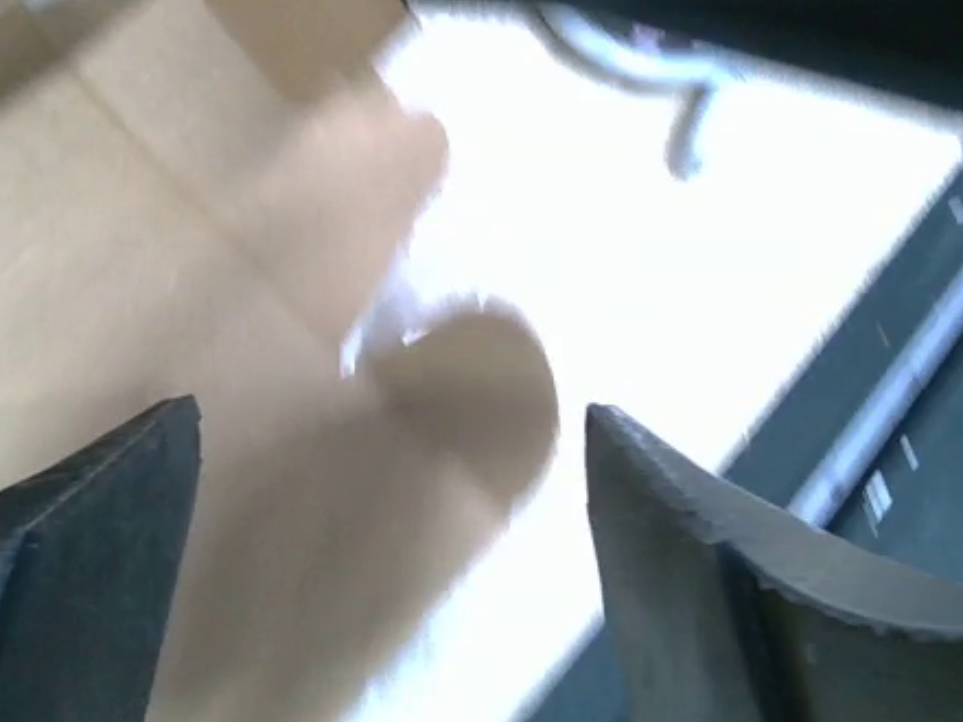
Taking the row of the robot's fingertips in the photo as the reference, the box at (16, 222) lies above it.
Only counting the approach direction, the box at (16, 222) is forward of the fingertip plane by 3.3 cm.
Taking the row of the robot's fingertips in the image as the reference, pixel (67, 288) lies above it.
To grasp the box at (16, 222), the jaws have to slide left.
